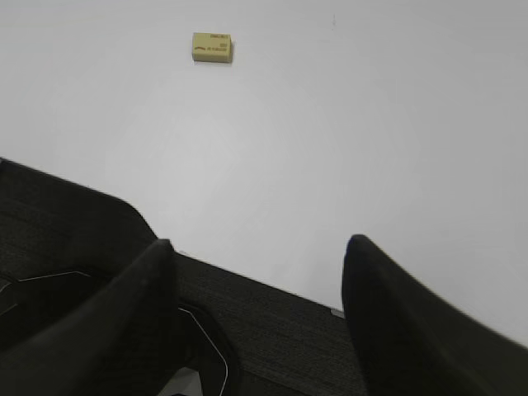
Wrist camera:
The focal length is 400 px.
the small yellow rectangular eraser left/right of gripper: Left
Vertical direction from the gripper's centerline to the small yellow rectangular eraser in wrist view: Up
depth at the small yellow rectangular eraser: 339 mm
